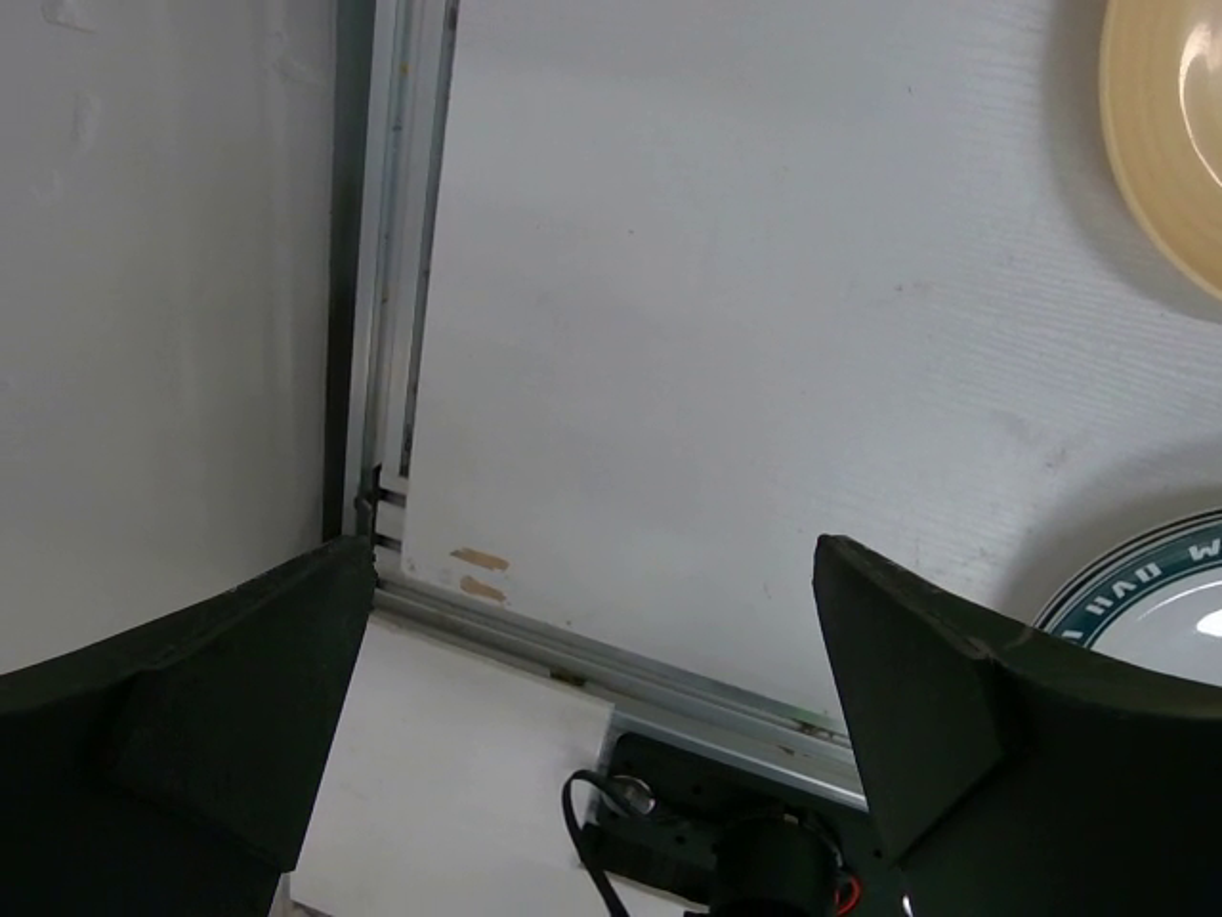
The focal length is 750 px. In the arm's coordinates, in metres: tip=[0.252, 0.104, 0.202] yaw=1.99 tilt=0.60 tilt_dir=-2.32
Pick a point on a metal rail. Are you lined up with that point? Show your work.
Metal rail: at (392, 268)
Going straight down, the gripper lands at: (715, 363)
Offset right in the image ≈ -0.163 m
Offset up in the image ≈ 0.037 m
Image right, in the arm's axes = (cos(yaw), sin(yaw)) = (cos(1.99), sin(1.99)) = (-0.407, 0.913)
Image up, in the arm's axes = (-sin(yaw), cos(yaw)) = (-0.913, -0.407)
Move = offset right * image right + offset up * image up = -0.163 * (-0.407, 0.913) + 0.037 * (-0.913, -0.407) = (0.033, -0.164) m
Target = tip + move = (0.252, 0.104) + (0.033, -0.164) = (0.285, -0.060) m
Length of the move = sqrt(0.033^2 + (-0.164)^2) = 0.167 m
Lined up (within 0.02 m)? 0.167 >= 0.02, so no
